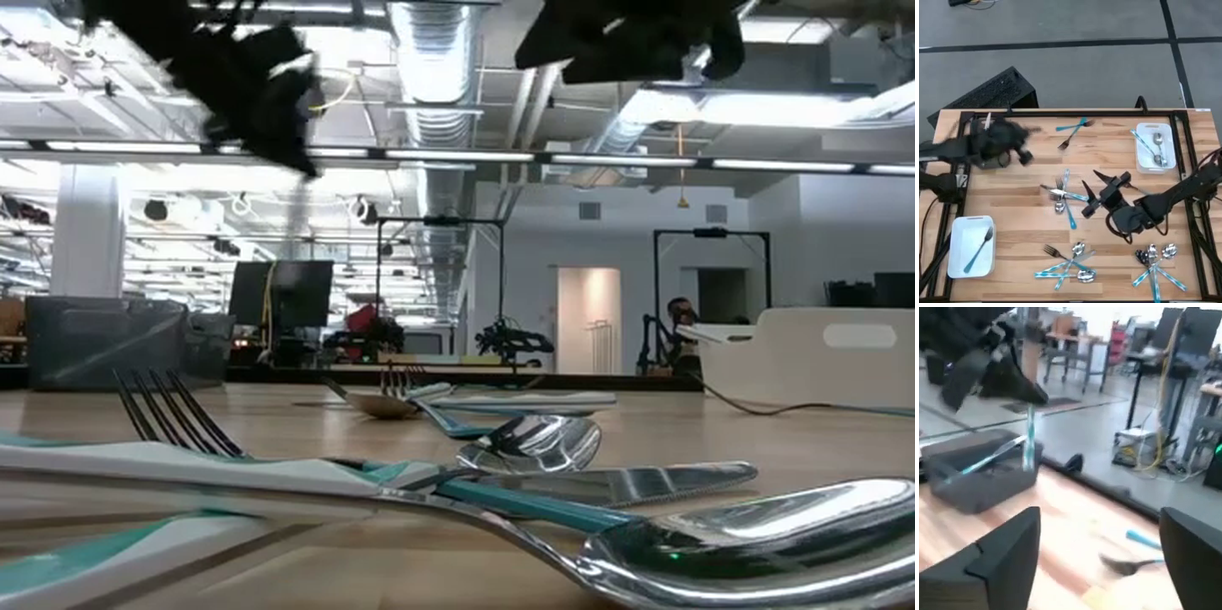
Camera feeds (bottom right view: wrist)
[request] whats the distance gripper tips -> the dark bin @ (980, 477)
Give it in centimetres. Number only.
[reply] 39.0
